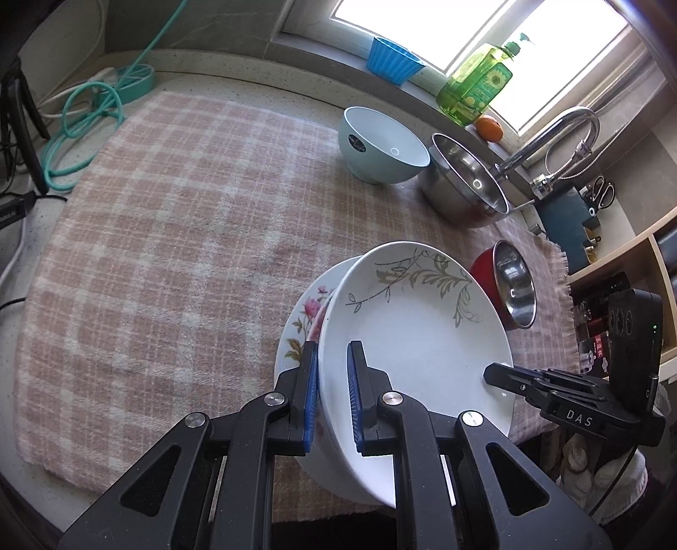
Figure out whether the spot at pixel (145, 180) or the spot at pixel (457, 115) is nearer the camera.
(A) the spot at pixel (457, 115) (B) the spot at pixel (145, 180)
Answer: (B)
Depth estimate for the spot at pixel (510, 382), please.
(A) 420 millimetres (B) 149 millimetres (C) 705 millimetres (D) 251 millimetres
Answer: (B)
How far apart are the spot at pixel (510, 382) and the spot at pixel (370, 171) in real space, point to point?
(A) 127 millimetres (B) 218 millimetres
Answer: (B)
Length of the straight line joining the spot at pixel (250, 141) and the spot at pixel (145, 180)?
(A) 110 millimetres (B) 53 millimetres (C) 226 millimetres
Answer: (A)
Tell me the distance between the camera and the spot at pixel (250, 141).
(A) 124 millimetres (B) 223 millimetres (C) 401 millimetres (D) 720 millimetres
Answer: (B)
